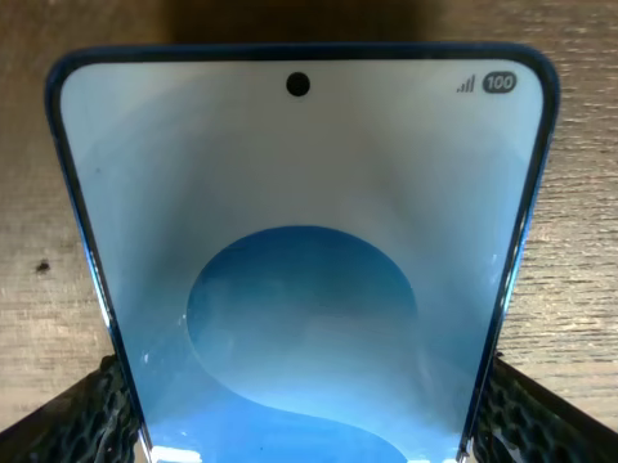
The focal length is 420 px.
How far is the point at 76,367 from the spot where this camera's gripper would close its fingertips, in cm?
6.8

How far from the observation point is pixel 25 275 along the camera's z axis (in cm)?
10.3

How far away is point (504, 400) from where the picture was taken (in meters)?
0.08

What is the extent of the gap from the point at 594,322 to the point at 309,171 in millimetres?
93

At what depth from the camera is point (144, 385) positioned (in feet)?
0.28

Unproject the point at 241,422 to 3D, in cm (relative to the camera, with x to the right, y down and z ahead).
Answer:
(-1.5, 4.2, 9.1)

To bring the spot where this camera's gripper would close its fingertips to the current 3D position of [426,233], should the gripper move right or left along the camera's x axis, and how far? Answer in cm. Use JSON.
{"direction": "right", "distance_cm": 2.1}

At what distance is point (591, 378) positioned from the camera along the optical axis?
0.12 metres

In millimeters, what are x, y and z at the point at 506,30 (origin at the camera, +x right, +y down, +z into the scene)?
(37, -38, 78)

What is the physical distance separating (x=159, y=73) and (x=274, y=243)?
0.03 metres

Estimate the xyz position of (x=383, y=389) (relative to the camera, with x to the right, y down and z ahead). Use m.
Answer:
(0.015, 0.032, 0.086)

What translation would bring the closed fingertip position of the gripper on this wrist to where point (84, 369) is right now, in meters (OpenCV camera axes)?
(-0.062, 0.005, 0.022)

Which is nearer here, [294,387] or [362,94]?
[362,94]

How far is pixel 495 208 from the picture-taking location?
0.07 m

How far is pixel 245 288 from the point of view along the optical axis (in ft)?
0.25

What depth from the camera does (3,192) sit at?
9.3 cm

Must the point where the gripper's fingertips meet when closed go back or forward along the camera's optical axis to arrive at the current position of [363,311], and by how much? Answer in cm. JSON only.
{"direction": "back", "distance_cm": 1.7}

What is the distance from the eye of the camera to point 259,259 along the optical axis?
73mm

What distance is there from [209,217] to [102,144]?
0.02 m

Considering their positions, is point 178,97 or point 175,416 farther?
point 175,416

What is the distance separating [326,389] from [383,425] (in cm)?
1.6

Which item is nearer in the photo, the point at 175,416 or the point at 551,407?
the point at 551,407

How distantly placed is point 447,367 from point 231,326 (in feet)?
0.14

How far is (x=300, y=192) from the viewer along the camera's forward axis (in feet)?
0.22

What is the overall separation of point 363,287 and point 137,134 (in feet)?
0.15
